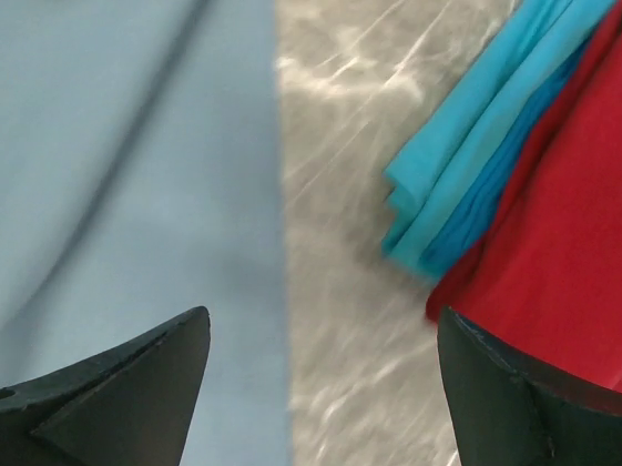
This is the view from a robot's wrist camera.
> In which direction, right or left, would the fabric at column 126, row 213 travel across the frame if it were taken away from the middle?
Left
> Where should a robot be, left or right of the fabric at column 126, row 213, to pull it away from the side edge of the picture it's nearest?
Right
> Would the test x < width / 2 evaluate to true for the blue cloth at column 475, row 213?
No
